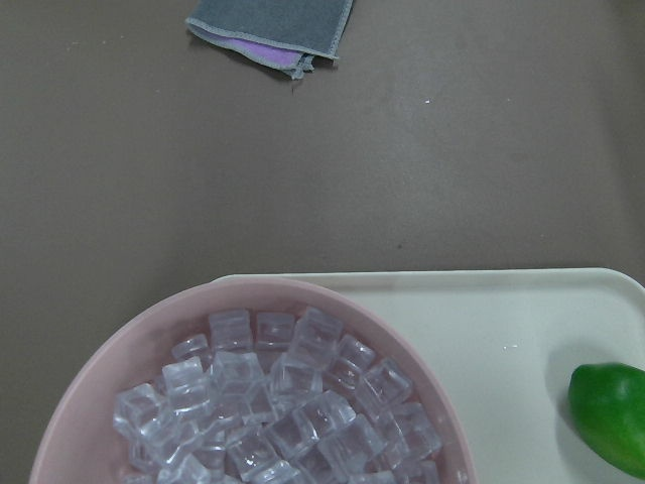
How far should the jaws open to grab the ice @ x=232, y=335 (inches)? Something like 0.9 in.
